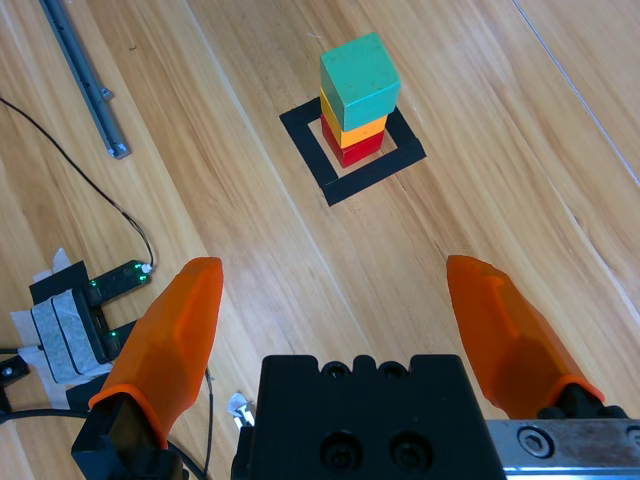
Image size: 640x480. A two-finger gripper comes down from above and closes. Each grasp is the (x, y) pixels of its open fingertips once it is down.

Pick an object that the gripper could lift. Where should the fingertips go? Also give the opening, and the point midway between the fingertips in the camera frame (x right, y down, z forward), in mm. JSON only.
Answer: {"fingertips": [[296, 97], [418, 88]], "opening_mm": 87, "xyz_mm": [27, -110, 278]}

